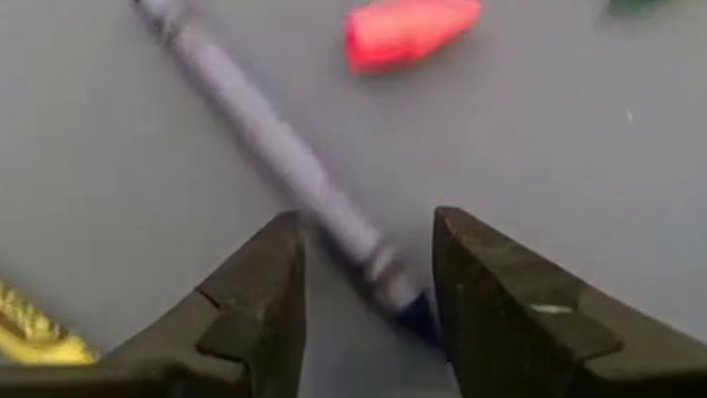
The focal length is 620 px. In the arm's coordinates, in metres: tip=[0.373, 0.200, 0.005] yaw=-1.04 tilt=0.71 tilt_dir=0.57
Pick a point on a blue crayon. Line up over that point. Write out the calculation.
Blue crayon: pixel (398, 293)
Spot straight below the gripper: (368, 246)
Gap right in the image ≈ 0.004 m
Gap up in the image ≈ -0.008 m
Image right, in the arm's axes = (cos(yaw), sin(yaw)) = (cos(-1.04), sin(-1.04)) = (0.506, -0.862)
Image up, in the arm's axes = (-sin(yaw), cos(yaw)) = (0.862, 0.506)
Move = gap right · image right + gap up · image up = 0.004 · (0.506, -0.862) + (-0.008) · (0.862, 0.506) = (-0.005, -0.007) m
Target = tip + move = (0.373, 0.200) + (-0.005, -0.007) = (0.368, 0.193) m
Length of the move = √((-0.005)² + (-0.007)²) = 0.009 m
Lined up before the move (within 0.02 m)? 0.009 < 0.02, so yes
